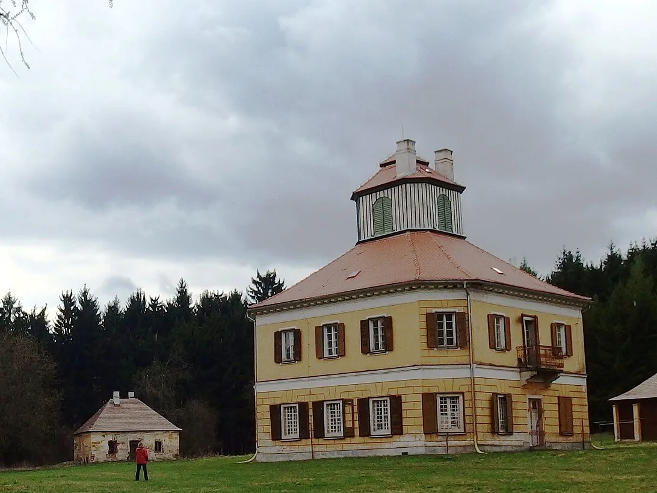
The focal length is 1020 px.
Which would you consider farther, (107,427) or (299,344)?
(107,427)

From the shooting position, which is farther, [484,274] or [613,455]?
[484,274]

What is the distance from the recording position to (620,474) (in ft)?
83.2

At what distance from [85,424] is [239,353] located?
14661 millimetres

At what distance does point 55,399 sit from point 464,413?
3677 centimetres

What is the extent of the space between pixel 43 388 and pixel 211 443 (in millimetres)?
12201

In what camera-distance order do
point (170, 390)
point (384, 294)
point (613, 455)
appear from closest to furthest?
point (613, 455) < point (384, 294) < point (170, 390)

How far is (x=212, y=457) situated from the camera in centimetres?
5173

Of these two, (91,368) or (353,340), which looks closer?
(353,340)

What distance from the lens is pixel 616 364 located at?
2467 inches

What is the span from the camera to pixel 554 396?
136 ft

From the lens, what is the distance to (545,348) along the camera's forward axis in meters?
41.2

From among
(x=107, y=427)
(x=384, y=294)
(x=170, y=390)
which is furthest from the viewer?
(x=170, y=390)

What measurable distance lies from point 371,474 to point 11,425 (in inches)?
1461

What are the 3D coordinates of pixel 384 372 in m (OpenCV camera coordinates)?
(2.09, 4.79, 38.73)

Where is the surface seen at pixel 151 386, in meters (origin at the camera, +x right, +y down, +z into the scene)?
(-12.69, 10.02, 71.85)

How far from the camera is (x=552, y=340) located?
42377 mm

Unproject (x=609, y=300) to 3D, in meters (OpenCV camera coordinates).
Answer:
(17.12, 3.39, 64.55)

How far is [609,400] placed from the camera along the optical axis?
2028 inches

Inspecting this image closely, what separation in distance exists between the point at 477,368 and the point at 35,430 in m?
33.3

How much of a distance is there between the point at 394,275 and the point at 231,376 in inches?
1441

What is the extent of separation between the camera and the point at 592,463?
29877 millimetres

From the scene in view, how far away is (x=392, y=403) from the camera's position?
38.1 meters
